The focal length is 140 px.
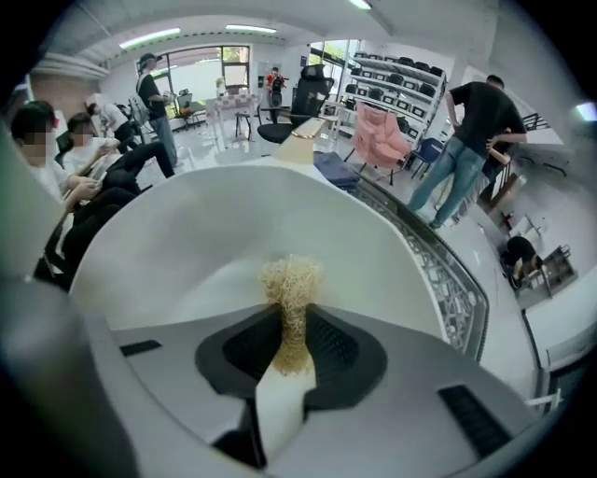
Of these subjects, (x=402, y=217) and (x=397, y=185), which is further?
(x=397, y=185)

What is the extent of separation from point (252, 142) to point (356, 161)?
1.843 m

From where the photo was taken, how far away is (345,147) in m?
2.428

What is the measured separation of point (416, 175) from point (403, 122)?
3.598 feet

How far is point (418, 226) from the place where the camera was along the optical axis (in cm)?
26.2

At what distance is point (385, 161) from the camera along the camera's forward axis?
4.635 ft

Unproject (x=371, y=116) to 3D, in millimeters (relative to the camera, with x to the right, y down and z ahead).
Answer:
(1018, -1610, 1432)

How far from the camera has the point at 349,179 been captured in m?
0.294

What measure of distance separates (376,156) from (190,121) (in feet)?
16.873

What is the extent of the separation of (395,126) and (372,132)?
0.656 metres

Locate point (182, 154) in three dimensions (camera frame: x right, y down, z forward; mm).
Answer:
(-2070, -1462, 1926)

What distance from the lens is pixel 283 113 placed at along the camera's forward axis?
4090 mm

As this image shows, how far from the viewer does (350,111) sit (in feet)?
8.355

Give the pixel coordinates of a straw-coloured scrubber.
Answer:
(291, 279)

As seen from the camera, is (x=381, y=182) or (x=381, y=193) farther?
(x=381, y=182)

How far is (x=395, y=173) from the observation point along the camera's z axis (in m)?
2.063

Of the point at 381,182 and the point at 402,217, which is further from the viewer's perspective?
the point at 381,182

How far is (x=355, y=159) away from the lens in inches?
83.42
